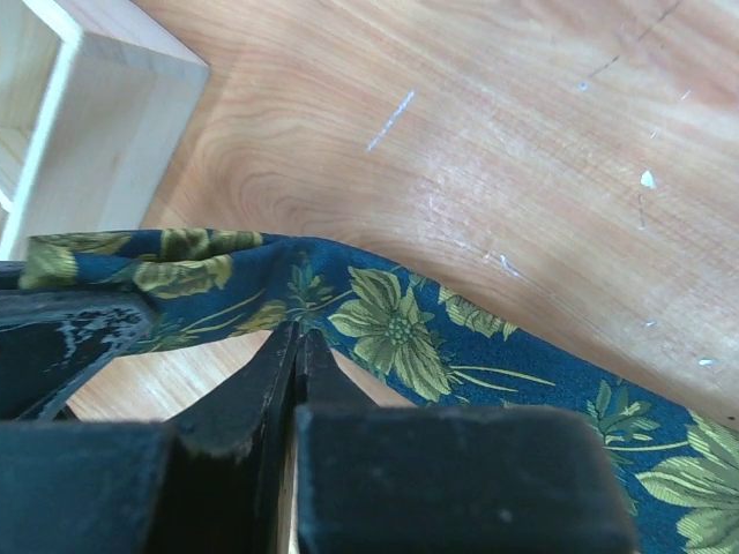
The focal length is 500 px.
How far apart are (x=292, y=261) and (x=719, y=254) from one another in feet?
0.356

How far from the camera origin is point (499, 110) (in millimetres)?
141

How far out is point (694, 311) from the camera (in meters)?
0.131

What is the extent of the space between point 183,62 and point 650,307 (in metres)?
0.162

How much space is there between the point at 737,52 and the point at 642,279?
5.5cm

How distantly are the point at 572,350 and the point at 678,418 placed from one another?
28 millimetres

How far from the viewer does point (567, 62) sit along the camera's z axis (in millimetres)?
132

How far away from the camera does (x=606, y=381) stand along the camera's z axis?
13.6 cm

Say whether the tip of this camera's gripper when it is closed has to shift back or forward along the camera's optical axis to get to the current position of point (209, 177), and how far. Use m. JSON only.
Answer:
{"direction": "forward", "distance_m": 0.037}

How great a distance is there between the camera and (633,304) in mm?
136

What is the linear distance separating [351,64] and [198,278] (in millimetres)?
84

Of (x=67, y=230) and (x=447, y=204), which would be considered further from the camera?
(x=67, y=230)

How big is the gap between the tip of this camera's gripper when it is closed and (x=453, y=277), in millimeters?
49

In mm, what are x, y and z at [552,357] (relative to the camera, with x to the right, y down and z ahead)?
(49, 22, 140)

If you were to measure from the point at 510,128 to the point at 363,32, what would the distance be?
0.180ft

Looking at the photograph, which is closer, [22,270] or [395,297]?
[22,270]

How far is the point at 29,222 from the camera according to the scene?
15.7 centimetres

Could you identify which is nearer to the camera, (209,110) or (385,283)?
(385,283)

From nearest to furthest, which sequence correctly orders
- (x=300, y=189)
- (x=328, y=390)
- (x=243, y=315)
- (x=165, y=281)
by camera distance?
(x=328, y=390) → (x=165, y=281) → (x=243, y=315) → (x=300, y=189)

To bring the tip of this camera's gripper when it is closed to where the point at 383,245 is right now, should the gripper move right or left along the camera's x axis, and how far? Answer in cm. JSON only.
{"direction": "right", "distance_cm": 2.5}

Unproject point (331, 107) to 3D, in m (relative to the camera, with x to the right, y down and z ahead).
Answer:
(-0.012, -0.055, 0.160)

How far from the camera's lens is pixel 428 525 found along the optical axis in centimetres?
3.0

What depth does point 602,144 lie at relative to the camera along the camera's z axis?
0.132 meters

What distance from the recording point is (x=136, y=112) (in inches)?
6.39

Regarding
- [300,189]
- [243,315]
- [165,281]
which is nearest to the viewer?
[165,281]

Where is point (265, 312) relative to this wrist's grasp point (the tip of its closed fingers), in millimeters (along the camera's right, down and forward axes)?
(-11, -6, 4)

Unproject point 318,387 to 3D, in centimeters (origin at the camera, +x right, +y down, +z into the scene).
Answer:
(-1.0, 2.1, 9.3)
